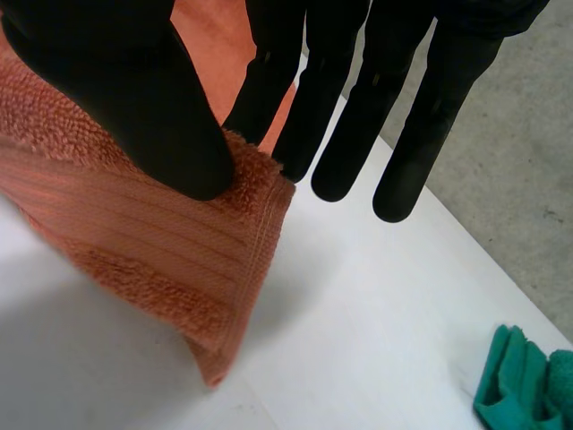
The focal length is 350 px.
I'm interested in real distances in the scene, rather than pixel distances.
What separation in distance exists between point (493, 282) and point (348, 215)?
0.295 m

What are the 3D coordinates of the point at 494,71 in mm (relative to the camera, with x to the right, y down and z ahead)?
(322, -214, 532)

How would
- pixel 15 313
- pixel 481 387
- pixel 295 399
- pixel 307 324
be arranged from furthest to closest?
pixel 481 387
pixel 307 324
pixel 295 399
pixel 15 313

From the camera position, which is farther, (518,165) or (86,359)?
(518,165)

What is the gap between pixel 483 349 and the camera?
321mm

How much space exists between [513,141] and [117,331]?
599 millimetres

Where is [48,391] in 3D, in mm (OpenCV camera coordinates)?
(-75, 57, 112)

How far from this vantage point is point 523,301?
1.743 ft

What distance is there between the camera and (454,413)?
23.1 centimetres

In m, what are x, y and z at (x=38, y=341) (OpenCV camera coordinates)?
(-0.083, 0.044, 0.118)

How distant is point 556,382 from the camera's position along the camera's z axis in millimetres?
281

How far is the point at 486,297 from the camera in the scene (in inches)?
16.84

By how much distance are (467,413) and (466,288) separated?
188 mm

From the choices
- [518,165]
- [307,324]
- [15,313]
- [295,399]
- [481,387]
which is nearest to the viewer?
[15,313]

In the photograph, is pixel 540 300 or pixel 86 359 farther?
pixel 540 300

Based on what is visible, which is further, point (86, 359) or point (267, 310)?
point (267, 310)

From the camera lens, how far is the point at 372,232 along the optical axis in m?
0.343

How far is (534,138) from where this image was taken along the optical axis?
521 millimetres

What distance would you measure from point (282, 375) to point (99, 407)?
8.1 cm

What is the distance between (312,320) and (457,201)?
482mm

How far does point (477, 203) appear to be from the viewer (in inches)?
22.77

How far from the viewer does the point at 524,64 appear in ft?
1.678

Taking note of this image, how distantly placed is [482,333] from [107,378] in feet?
1.133
